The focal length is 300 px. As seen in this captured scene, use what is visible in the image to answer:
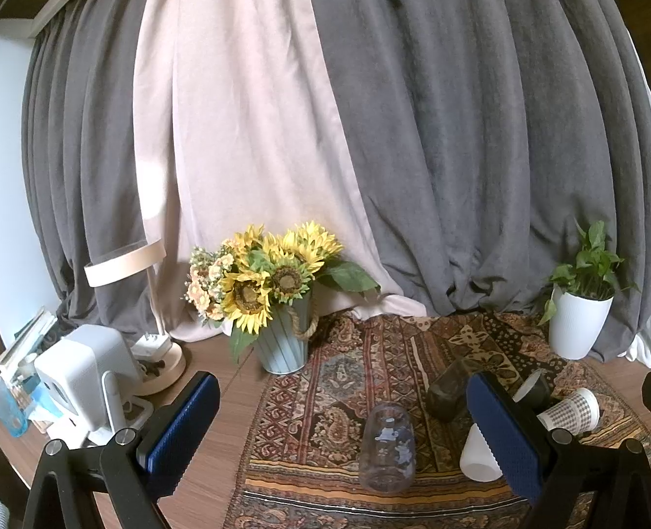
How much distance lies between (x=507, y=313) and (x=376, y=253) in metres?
0.349

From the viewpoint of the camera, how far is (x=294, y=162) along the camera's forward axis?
55.6cm

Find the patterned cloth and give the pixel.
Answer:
(347,518)

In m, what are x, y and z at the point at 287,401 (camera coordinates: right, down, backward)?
(-0.070, 0.240, -0.490)

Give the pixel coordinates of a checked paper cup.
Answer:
(572,410)

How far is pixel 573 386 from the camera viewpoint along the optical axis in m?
0.383

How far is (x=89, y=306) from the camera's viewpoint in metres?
0.802

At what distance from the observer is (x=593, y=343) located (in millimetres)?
434

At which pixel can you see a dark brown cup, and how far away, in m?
(447,393), 0.385 m

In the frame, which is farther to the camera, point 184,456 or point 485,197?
point 485,197

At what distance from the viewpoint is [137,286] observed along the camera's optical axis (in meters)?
0.767

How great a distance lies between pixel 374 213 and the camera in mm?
646

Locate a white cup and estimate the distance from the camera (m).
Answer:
[480, 457], 0.270 m

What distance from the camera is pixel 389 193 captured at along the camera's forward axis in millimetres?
565

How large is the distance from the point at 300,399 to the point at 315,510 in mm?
223

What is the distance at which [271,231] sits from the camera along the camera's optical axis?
0.620m

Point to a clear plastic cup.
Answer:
(387, 450)

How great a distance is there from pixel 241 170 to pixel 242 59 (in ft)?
0.792

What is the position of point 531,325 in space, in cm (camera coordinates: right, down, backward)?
(48.5, 13.6, -57.7)

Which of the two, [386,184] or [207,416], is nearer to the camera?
[207,416]

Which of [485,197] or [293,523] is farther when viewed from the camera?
[485,197]

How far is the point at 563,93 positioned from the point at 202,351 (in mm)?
977

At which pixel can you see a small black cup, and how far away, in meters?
(535,388), 0.347 meters
